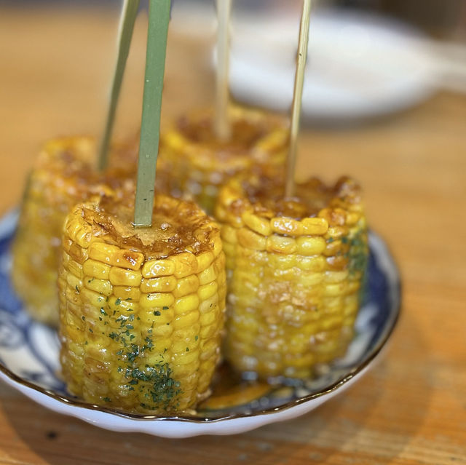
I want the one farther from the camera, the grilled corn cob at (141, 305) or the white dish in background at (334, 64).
white dish in background
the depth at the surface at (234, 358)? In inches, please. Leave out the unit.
12.8
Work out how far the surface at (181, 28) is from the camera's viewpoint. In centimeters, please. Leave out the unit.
64.0
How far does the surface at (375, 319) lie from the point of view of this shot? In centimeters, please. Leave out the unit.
34.3
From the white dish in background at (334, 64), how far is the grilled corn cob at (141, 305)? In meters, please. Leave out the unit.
0.307
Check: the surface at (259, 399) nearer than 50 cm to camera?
yes
